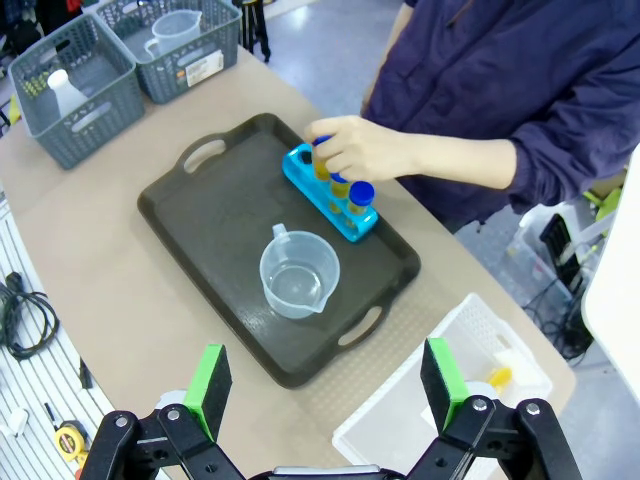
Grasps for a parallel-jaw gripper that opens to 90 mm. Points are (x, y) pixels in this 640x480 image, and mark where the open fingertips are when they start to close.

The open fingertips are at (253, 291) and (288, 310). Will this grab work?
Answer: No

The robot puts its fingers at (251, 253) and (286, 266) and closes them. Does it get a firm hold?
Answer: Yes

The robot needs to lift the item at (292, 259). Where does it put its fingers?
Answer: [[258, 308], [280, 282]]

